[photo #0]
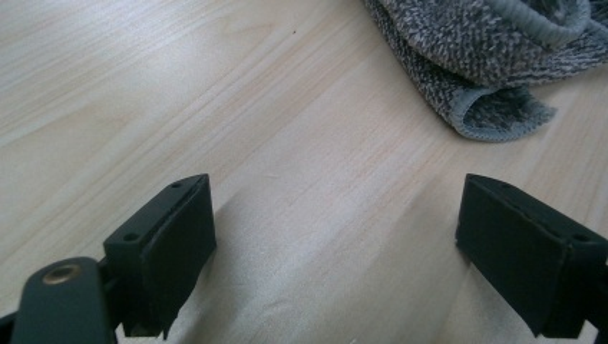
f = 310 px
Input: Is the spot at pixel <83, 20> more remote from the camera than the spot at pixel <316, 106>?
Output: yes
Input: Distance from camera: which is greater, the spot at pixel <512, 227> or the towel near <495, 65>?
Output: the towel near <495, 65>
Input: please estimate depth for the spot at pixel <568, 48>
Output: around 127 mm
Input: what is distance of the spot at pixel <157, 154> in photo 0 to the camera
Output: around 117 mm
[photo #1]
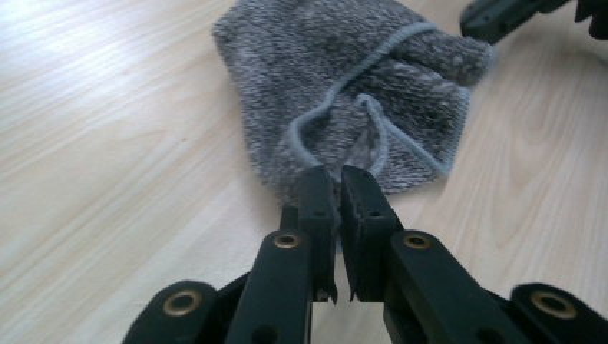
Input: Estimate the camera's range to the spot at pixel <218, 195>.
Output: around 144 mm
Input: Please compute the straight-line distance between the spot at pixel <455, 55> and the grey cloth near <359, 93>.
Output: around 53 mm
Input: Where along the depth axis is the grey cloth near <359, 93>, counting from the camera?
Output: around 169 mm
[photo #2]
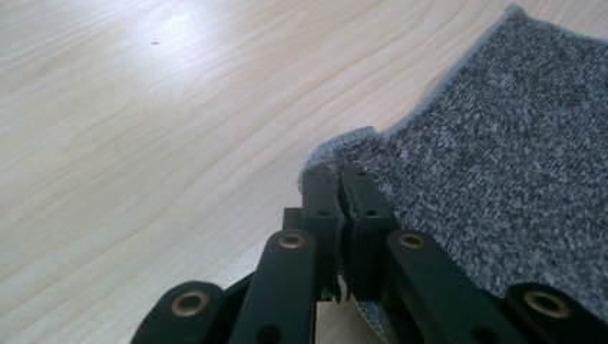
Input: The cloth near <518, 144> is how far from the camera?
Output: around 179 mm
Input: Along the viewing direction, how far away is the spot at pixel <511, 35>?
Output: around 232 mm
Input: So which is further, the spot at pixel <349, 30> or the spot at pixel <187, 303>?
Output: the spot at pixel <349, 30>
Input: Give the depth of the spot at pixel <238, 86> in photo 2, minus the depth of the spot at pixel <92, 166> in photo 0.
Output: 76 mm
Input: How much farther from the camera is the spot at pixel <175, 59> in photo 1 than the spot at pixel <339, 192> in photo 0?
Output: 84 mm
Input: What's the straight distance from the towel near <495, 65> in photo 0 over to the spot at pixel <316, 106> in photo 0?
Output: around 64 mm
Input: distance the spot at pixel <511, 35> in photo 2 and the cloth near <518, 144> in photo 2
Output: around 106 mm
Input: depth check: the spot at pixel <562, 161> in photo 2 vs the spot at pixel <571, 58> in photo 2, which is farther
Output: the spot at pixel <571, 58> in photo 2
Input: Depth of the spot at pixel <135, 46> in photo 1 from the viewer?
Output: around 196 mm
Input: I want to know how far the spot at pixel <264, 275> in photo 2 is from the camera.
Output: around 62 mm
